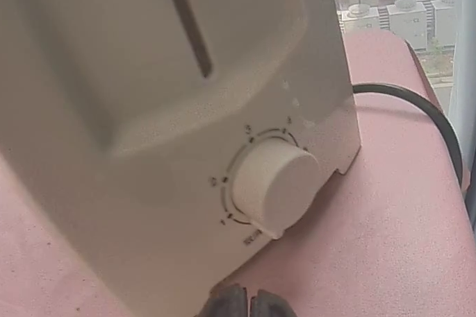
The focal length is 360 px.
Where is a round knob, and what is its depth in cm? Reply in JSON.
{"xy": [272, 186], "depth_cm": 10.5}
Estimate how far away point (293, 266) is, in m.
0.13
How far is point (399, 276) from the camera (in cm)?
11.5
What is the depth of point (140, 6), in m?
0.07
